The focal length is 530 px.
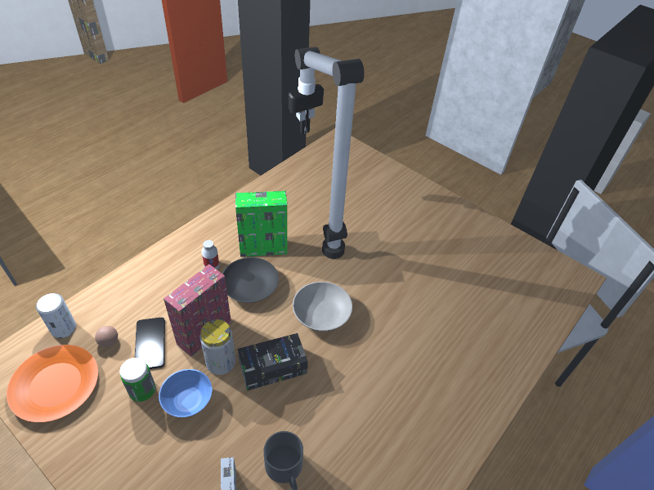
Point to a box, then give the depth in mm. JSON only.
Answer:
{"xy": [272, 361], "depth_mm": 1351}

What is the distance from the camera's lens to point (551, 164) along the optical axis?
2246 mm

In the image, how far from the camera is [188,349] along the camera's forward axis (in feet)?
4.561

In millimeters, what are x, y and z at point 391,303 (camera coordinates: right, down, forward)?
(191, 174, 1575)

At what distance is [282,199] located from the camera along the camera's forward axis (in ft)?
5.039

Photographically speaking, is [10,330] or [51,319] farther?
[10,330]

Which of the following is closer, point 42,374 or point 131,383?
point 131,383

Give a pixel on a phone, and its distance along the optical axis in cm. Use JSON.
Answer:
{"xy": [150, 341], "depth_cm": 143.3}

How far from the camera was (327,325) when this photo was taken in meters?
1.505

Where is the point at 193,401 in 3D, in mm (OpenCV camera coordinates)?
(-336, 393, 1330)

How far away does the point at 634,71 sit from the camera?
1840 millimetres

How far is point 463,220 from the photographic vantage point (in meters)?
1.830

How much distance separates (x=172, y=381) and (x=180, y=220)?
165.6cm

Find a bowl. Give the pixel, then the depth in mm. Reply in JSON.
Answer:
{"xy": [185, 393], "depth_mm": 1344}

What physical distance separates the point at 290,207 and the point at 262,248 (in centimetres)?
23.9

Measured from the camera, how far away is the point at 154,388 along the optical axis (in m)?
1.332

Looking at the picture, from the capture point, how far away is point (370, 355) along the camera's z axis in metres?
1.452

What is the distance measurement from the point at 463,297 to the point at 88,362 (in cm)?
106.5

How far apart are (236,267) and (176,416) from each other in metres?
0.489

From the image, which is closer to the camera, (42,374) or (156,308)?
(42,374)
